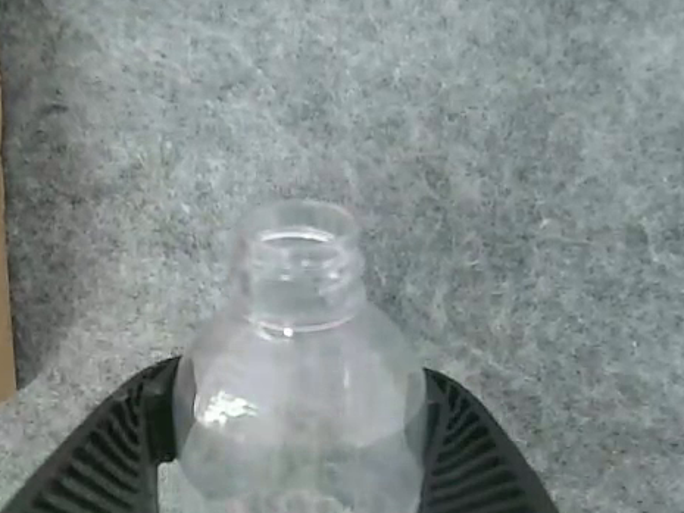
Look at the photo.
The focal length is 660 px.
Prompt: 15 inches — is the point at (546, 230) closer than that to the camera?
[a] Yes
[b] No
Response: a

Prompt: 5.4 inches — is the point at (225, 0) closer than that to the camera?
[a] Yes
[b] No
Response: b

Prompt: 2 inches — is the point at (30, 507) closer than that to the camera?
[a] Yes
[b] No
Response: b

